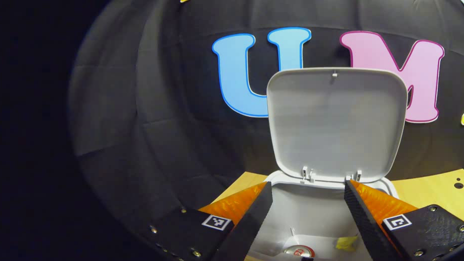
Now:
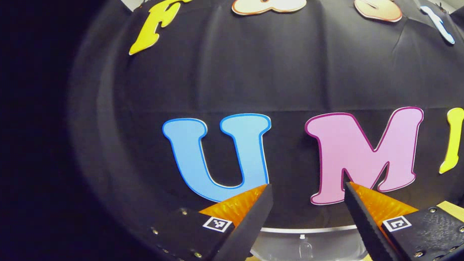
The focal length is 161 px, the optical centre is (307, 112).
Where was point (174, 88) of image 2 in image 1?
[228, 15]
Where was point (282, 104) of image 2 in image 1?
[321, 22]
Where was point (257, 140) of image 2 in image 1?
[298, 47]
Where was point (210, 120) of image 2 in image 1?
[259, 34]
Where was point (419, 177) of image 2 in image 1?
[441, 118]
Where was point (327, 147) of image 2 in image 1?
[357, 56]
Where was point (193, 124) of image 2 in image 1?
[243, 37]
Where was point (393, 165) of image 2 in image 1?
[417, 92]
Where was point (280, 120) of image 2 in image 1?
[318, 35]
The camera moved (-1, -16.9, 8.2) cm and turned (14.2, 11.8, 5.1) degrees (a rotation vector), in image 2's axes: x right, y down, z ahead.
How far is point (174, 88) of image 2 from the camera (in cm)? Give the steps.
In image 1: (228, 15)
Lens distortion: too large to triangulate
Depth ≈ 34.2 cm
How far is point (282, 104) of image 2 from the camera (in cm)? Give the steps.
In image 1: (321, 22)
Lens distortion: too large to triangulate
Depth ≈ 38.9 cm
